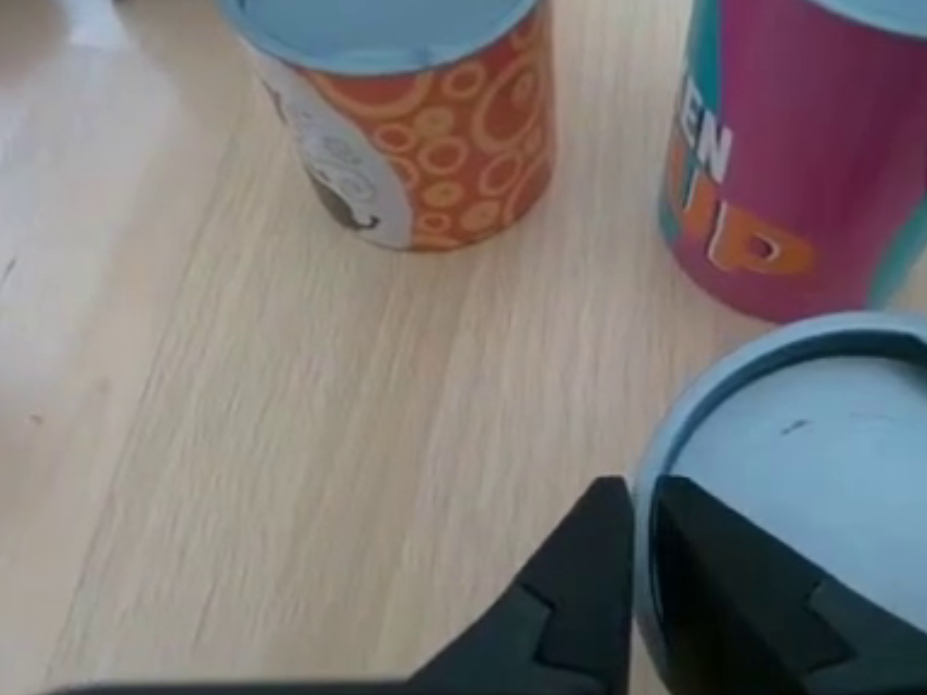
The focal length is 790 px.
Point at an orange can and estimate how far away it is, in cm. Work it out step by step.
Pixel: (400, 42)
Edges: (274, 101), (553, 101)
Apparent size = 553 - 274 = 279 px
Physical size ≈ 5.6 cm
Distance from the camera = focal length × physical size / apparent size = 790 × 5.6 / 279 = 15.9 cm
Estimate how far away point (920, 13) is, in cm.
11.2
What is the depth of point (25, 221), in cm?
24.3
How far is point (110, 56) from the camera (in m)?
0.268
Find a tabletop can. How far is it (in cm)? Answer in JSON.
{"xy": [870, 76], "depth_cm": 11.1}
